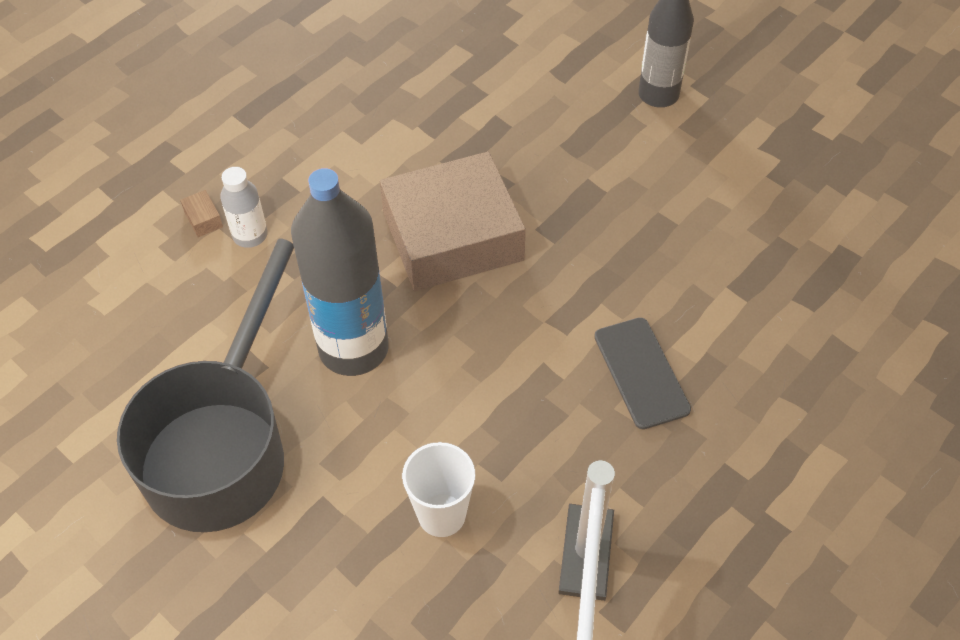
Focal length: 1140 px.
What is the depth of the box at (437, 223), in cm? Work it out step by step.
True size ≈ 15.8 cm
Edges: (393, 236), (512, 203)
Apparent size = √((512 - 393)² + (236 - 203)²) = 123 px
Distance = focal length · true size / apparent size = 1140 · 15.8 / 123 = 146.4 cm
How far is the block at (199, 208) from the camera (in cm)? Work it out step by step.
True size ≈ 5.5 cm
Edges: (193, 195), (211, 231)
Apparent size = √((211 - 193)² + (231 - 195)²) = 40 px
Distance = focal length · true size / apparent size = 1140 · 5.5 / 40 = 156.8 cm
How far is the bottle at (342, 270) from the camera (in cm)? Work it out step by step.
True size ≈ 8.5 cm
Edges: (301, 279), (377, 264)
Apparent size = √((377 - 301)² + (279 - 264)²) = 77 px
Distance = focal length · true size / apparent size = 1140 · 8.5 / 77 = 125.8 cm
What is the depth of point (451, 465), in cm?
124.5
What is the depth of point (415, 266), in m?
1.42
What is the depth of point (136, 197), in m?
1.55
